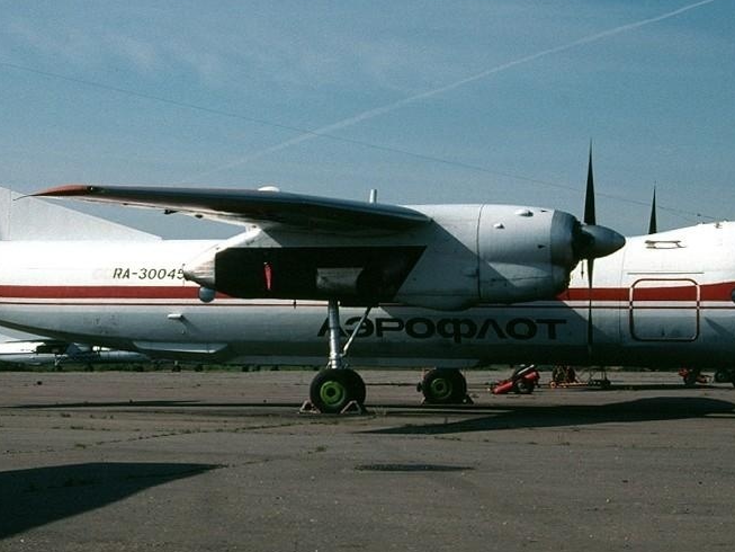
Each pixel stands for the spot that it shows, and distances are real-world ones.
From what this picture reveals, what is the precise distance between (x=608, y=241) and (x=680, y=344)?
314 centimetres

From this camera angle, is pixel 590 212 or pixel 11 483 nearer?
pixel 11 483

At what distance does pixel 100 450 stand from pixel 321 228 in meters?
8.69

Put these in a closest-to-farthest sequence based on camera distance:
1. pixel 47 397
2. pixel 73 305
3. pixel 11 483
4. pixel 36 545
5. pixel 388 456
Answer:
1. pixel 36 545
2. pixel 11 483
3. pixel 388 456
4. pixel 73 305
5. pixel 47 397

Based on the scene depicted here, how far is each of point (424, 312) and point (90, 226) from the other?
28.1 ft

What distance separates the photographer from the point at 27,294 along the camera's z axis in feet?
87.1

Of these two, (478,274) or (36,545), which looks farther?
(478,274)

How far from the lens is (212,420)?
22.1 metres

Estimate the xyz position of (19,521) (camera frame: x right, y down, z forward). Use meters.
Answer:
(-2.72, 1.91, 9.14)

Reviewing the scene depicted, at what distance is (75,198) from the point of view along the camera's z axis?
20192mm

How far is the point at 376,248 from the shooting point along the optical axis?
75.2 ft

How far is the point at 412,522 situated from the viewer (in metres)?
9.36

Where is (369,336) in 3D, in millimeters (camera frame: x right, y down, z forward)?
(47, 1299, 25452)

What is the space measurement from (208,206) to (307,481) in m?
10.3

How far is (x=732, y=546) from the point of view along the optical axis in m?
8.35

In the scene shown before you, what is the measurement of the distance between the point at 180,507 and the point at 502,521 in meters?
2.72

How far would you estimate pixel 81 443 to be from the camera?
1636 cm

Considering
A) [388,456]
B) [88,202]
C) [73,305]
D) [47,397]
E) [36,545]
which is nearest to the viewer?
[36,545]

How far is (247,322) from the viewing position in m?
25.8

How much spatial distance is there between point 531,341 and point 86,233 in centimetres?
1089

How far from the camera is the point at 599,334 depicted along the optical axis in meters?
24.3

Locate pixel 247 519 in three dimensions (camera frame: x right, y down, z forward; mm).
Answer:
(-956, 1934, 9326)

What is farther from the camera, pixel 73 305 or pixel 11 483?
pixel 73 305
